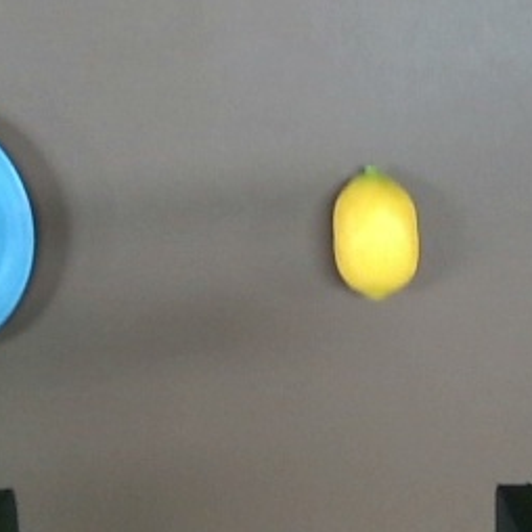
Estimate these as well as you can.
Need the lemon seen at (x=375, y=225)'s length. 89mm
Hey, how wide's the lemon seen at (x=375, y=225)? 56mm
